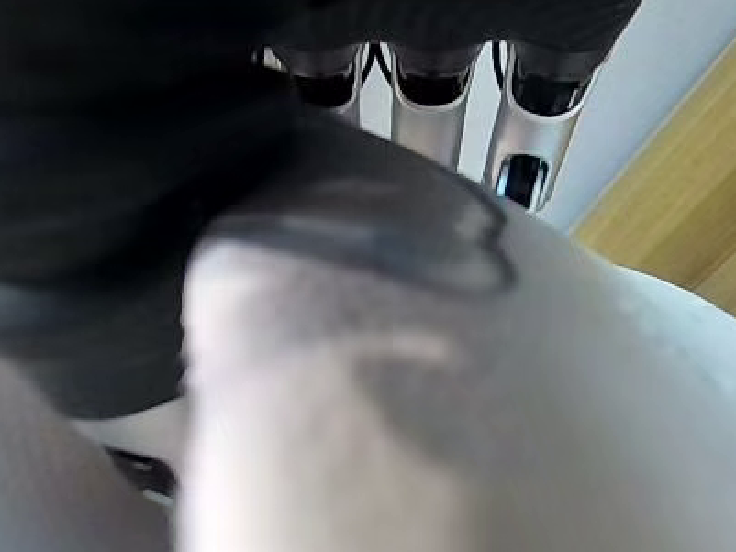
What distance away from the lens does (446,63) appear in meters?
0.11

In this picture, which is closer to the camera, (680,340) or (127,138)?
(127,138)

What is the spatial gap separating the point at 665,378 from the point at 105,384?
0.07 meters

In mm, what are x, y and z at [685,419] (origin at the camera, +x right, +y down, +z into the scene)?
(41, 18, 71)

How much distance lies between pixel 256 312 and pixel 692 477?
0.180 ft

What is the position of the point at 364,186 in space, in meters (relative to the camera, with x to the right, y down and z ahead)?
(-0.001, -0.012, 0.074)

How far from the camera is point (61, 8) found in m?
0.04

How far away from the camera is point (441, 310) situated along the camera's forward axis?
0.07 meters

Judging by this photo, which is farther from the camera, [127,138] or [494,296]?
[494,296]

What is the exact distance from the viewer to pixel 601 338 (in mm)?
74

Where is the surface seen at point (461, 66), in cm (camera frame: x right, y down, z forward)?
(2.0, -4.4, 11.5)

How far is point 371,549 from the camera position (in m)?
0.05

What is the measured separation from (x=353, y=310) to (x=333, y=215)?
0.01 metres

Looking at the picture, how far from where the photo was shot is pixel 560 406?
6.5cm

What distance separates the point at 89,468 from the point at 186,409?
0.54 inches

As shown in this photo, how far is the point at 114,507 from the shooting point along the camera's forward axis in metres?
0.07

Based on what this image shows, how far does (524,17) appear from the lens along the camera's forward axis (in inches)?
2.85

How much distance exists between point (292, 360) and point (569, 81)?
8.1 cm

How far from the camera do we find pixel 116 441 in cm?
6.9

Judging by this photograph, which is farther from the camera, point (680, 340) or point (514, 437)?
point (680, 340)

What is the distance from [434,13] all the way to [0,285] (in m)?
0.06
